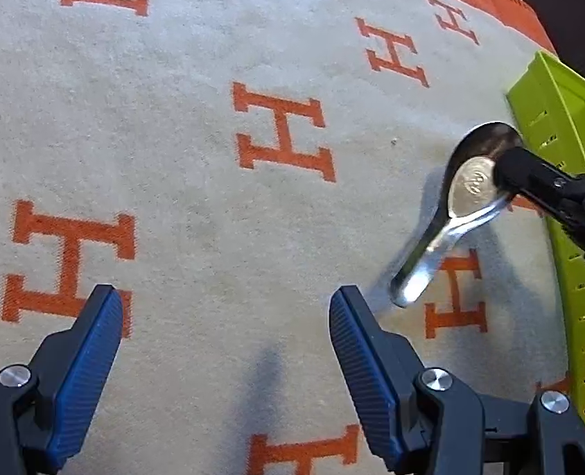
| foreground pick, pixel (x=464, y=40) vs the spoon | spoon |
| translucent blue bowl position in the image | translucent blue bowl not visible |
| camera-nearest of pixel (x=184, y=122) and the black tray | not visible |
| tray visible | YES |
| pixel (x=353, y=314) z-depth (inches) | 4 |
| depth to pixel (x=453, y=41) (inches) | 11 |
